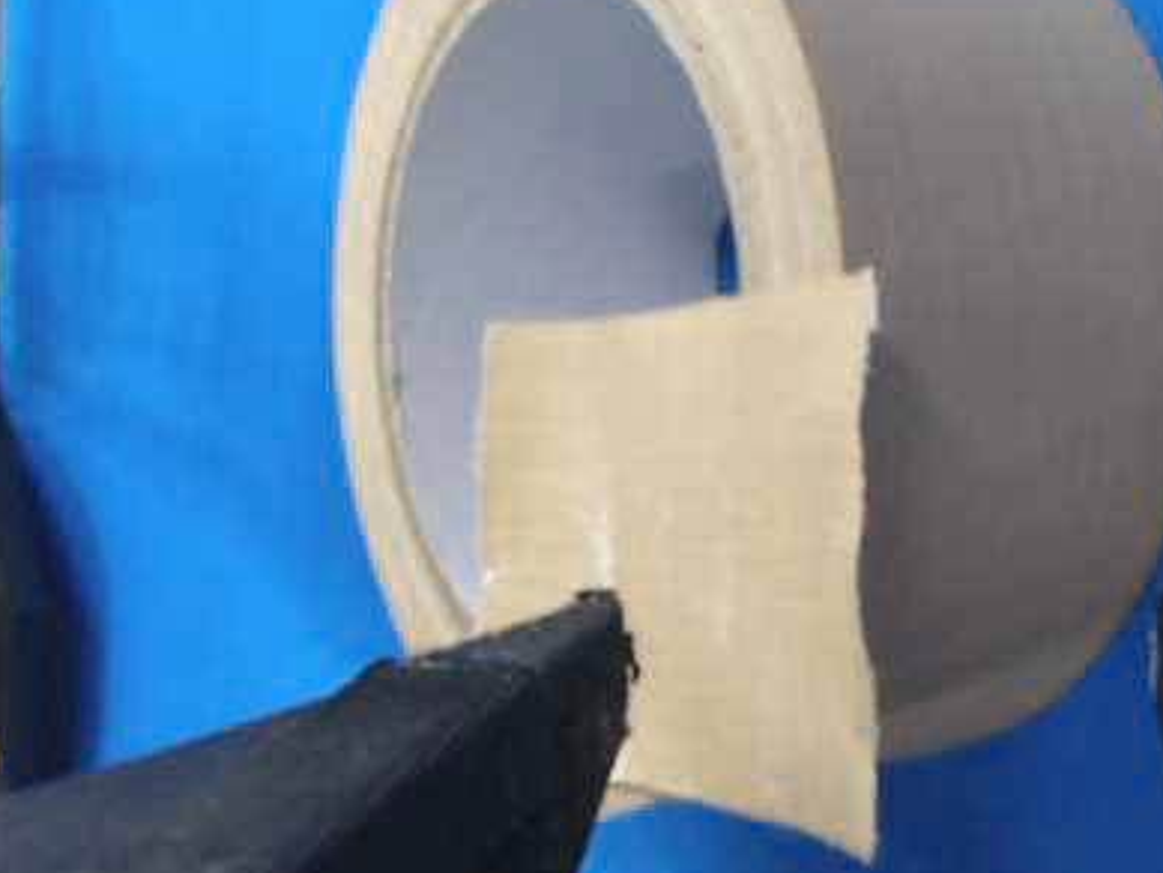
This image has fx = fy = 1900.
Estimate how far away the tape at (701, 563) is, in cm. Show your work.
True size ≈ 4.6 cm
Opposite edges: (677, 309), (677, 796)
Apparent size = 796 - 309 = 487 px
Distance from the camera = focal length × true size / apparent size = 1900 × 4.6 / 487 = 17.9 cm
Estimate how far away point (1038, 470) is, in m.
0.18
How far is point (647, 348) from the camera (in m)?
0.18
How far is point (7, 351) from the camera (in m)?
0.49
